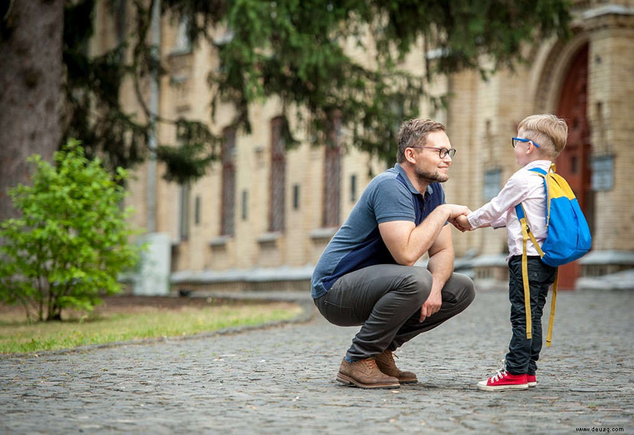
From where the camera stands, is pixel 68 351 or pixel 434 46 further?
pixel 434 46

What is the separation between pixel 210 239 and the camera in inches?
2222

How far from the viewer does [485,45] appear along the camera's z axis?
26986 mm

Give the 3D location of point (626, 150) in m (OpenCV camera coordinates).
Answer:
(5.74, -1.24, 33.53)

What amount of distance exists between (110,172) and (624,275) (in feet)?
30.2

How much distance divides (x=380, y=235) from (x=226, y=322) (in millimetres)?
9388

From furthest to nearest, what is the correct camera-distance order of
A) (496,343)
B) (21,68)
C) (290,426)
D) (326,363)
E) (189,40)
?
(189,40) → (21,68) → (496,343) → (326,363) → (290,426)

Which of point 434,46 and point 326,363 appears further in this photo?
point 434,46

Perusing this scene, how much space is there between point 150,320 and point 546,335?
520cm

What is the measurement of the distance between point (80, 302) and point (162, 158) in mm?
12188

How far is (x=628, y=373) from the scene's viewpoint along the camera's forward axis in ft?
38.6

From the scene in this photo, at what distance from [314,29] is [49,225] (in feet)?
23.5

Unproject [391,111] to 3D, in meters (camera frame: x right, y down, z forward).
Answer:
(1.18, -1.67, 28.59)

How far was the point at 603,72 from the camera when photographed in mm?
33726

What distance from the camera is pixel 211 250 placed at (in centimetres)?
5633

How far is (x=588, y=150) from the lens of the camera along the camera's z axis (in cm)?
3561

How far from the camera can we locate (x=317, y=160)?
157 ft

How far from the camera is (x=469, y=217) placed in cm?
1028

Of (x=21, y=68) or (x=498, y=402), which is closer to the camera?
(x=498, y=402)

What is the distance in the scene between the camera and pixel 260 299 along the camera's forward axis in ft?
99.6

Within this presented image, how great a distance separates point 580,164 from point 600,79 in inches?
94.3

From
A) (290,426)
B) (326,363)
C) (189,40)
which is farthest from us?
(189,40)

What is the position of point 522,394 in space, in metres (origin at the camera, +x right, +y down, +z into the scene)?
(1.12, 0.97, 9.87)
